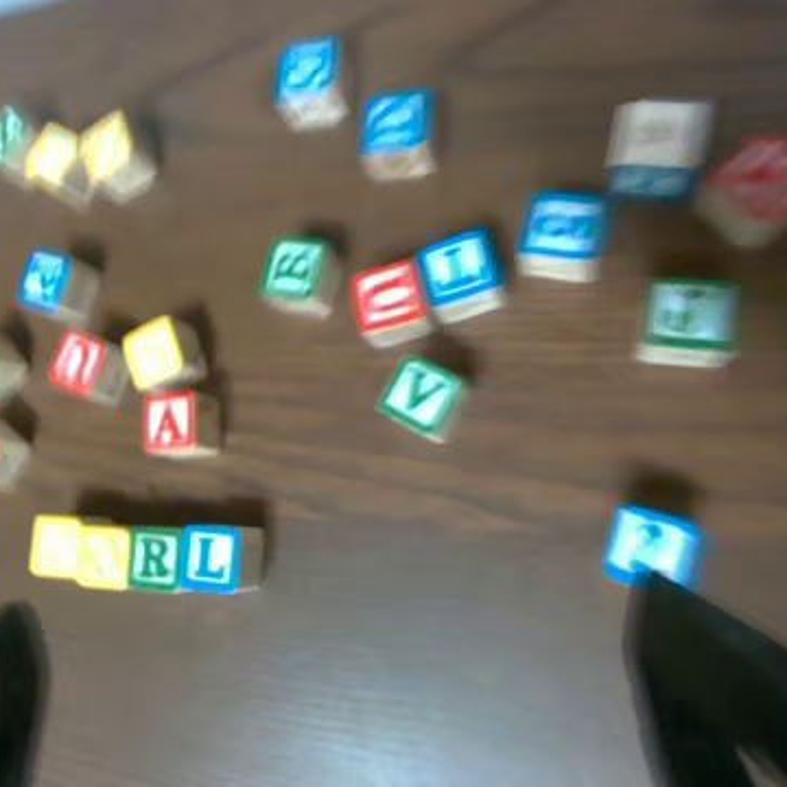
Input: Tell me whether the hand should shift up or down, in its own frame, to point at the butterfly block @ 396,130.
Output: Up
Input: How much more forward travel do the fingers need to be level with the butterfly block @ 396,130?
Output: About 0.299 meters
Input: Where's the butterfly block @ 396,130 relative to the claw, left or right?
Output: Right
